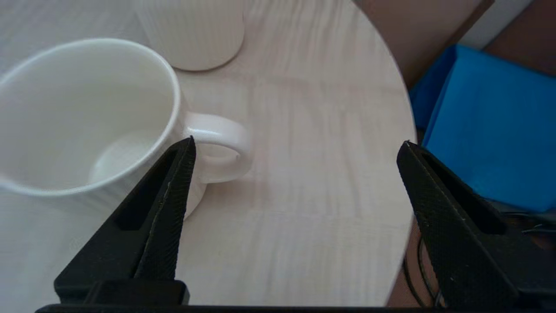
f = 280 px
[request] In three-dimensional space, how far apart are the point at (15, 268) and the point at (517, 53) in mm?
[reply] 692
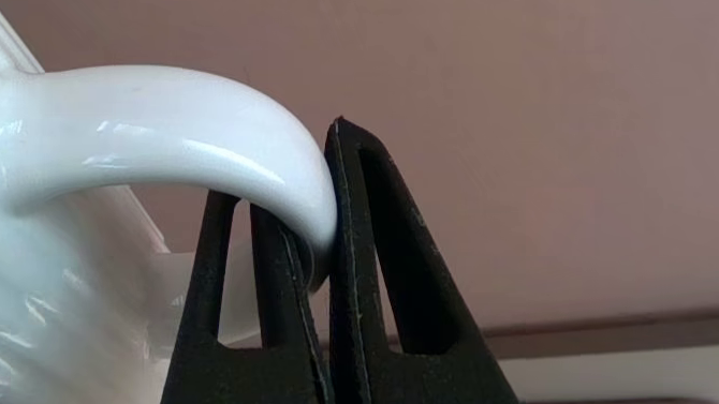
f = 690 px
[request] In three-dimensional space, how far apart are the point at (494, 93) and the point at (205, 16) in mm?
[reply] 143
